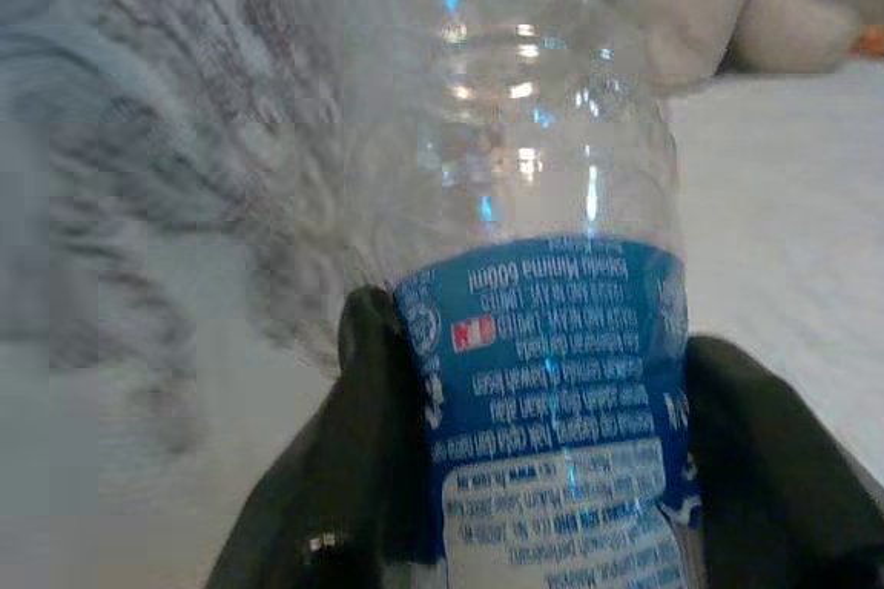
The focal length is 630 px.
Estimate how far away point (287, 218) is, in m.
0.228
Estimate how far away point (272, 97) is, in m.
0.247
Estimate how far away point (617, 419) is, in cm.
7.5
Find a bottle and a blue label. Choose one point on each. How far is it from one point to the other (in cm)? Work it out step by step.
Bottle: pixel (510, 183), depth ≈ 8.7 cm
Blue label: pixel (547, 339), depth ≈ 7.5 cm
Offset across the image ≈ 2.1 cm
Depth offset = 8.7 - 7.5 = 1.2 cm
Distance = sqrt(offset across the image^2 + depth offset^2) = sqrt(2.1^2 + 1.2^2) = 2.4 cm
